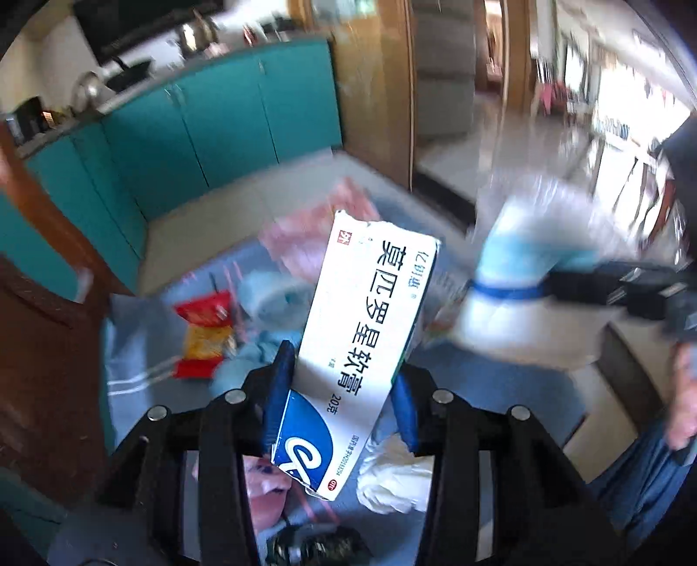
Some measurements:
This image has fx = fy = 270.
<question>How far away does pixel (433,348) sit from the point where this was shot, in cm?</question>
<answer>21.6 centimetres</answer>
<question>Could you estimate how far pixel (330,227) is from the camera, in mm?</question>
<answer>282 millimetres</answer>
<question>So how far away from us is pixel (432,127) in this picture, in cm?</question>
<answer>146.6 centimetres</answer>
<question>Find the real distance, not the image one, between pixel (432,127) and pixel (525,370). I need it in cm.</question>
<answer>173.7 centimetres</answer>
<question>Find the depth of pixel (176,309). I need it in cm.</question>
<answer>26.2 centimetres</answer>
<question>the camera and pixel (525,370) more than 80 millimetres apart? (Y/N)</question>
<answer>Y</answer>
